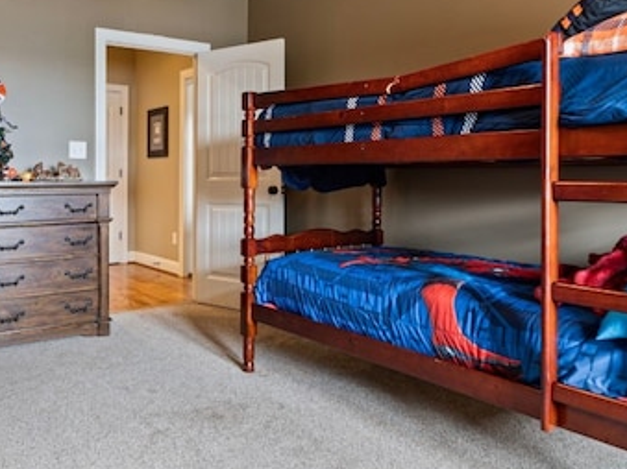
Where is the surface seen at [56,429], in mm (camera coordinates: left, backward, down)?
(994, -2064, 753)

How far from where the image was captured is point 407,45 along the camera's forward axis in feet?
11.0

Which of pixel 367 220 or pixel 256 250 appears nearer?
pixel 256 250

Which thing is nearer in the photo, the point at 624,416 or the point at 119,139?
the point at 624,416

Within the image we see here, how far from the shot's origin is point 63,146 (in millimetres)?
3528

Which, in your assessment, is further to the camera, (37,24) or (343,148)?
(37,24)

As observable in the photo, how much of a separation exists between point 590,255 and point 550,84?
1.07 meters

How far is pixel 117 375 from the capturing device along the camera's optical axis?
8.71 feet

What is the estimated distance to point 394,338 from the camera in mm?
2174

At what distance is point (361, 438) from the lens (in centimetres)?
220

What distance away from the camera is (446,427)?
235 cm

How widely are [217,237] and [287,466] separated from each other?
2.45 m

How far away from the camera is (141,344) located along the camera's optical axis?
3176 mm

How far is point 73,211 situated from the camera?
123 inches

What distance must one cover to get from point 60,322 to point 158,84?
3285mm

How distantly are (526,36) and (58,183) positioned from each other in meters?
2.60

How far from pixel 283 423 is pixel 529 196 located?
163 centimetres

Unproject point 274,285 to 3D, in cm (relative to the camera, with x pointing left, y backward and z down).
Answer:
(20, -272, 24)

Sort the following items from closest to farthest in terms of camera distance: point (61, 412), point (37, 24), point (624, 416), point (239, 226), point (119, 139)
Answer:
1. point (624, 416)
2. point (61, 412)
3. point (37, 24)
4. point (239, 226)
5. point (119, 139)

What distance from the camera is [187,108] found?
524 centimetres

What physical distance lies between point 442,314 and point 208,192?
8.46ft

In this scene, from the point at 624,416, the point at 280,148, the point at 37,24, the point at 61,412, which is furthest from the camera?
the point at 37,24

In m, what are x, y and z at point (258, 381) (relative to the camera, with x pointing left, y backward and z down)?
(0.28, -2.72, 0.70)
